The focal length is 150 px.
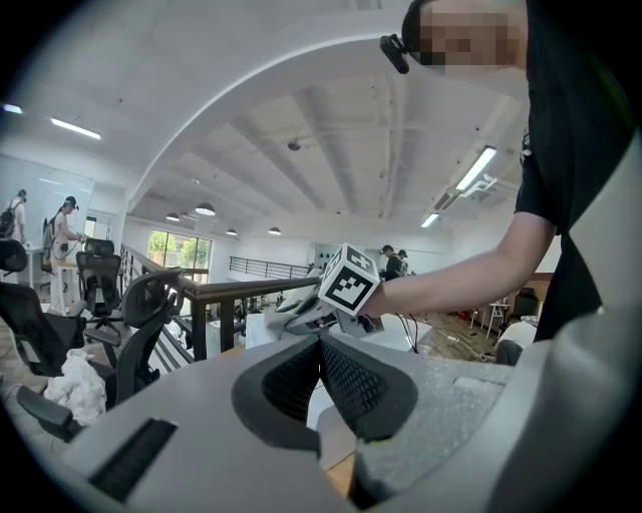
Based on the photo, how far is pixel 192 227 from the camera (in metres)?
5.11

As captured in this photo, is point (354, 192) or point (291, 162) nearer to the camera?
point (291, 162)

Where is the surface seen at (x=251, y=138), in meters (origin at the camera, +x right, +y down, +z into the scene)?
(-1.506, -2.584, 2.647)

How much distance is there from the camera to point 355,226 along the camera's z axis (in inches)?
221.28

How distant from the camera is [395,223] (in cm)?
527.2

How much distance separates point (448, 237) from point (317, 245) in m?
5.05

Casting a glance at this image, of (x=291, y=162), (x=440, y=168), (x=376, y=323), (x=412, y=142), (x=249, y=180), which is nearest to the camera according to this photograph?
(x=376, y=323)

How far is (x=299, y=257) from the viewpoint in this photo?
6.06 meters

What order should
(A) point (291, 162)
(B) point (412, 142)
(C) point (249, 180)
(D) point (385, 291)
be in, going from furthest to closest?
(C) point (249, 180) > (A) point (291, 162) > (B) point (412, 142) > (D) point (385, 291)

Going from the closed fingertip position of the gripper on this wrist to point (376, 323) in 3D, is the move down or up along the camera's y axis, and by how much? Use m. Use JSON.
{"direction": "down", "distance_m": 0.069}

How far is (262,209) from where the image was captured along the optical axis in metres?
6.60

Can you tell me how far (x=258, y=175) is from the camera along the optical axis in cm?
422.1

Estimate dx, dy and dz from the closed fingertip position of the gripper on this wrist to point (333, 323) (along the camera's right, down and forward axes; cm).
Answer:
(1.5, 6.3, 14.7)

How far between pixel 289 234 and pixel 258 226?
5.659 ft

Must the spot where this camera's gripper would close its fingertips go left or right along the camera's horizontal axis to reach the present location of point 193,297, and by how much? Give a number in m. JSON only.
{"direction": "left", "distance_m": 0.518}

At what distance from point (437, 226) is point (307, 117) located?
5.64 m

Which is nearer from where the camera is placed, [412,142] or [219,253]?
[412,142]

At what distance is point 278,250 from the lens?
630.8 cm

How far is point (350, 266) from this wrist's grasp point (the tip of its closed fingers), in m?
0.11

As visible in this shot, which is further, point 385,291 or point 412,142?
point 412,142

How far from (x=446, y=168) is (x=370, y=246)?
11.257 feet

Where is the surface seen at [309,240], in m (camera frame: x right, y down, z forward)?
(-0.449, -0.654, 6.019)

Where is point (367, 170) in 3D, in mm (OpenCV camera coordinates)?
(1186, -2196, 3464)

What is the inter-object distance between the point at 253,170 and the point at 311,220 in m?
2.89

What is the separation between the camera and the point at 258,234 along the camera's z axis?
6.64m

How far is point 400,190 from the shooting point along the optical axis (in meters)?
3.90

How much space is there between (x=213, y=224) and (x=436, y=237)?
920.5 centimetres
